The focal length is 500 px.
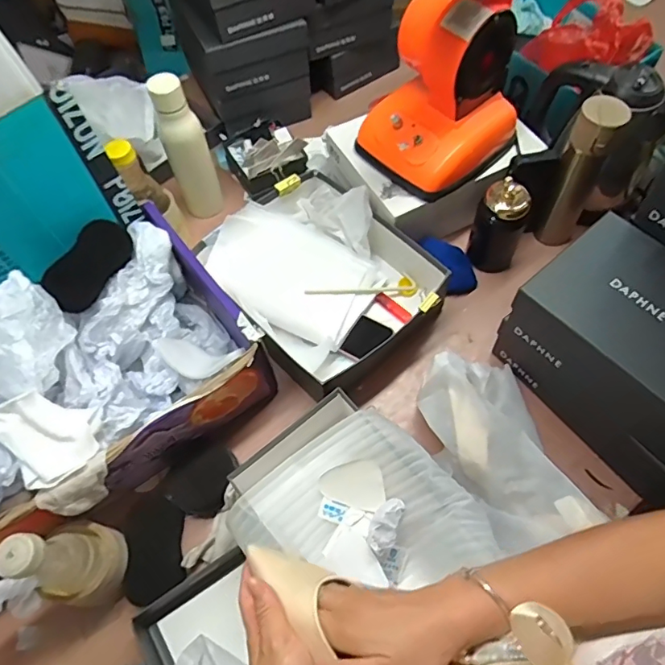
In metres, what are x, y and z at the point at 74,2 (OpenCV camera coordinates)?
(-1.096, -1.410, 2.312)

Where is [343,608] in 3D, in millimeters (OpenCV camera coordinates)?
(9, 214, 381)

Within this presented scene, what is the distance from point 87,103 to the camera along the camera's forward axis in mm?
853

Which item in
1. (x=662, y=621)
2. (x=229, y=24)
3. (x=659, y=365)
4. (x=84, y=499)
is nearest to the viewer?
(x=662, y=621)

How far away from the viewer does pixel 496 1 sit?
0.676 metres

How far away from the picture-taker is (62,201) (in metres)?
0.659

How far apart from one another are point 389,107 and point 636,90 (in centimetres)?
35.3

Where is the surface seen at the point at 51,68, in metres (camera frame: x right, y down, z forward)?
(-1.067, -1.006, 2.063)

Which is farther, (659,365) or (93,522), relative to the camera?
(93,522)

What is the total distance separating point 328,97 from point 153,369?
2.360ft

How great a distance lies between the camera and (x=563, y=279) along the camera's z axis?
23.03 inches

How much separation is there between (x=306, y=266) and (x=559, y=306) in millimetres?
376

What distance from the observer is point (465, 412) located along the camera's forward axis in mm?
626

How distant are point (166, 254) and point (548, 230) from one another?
61.8 cm

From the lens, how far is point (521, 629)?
11.51 inches

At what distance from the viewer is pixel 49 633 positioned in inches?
24.18

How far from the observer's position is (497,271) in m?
0.821

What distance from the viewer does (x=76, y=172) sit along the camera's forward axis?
64.5 centimetres

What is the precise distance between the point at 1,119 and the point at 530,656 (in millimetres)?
684

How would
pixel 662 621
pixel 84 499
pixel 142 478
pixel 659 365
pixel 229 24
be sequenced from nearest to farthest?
pixel 662 621
pixel 659 365
pixel 84 499
pixel 142 478
pixel 229 24

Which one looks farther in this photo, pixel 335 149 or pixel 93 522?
pixel 335 149

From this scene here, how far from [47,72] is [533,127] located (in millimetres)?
1963

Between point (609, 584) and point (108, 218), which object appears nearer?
point (609, 584)
